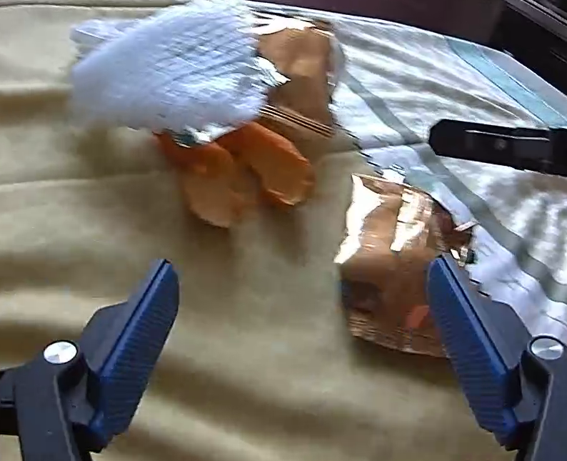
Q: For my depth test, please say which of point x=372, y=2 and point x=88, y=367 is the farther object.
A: point x=372, y=2
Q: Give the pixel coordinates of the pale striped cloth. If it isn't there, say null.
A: x=441, y=88
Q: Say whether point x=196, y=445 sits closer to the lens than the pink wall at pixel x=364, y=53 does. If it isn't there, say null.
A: null
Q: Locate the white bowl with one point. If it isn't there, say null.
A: null
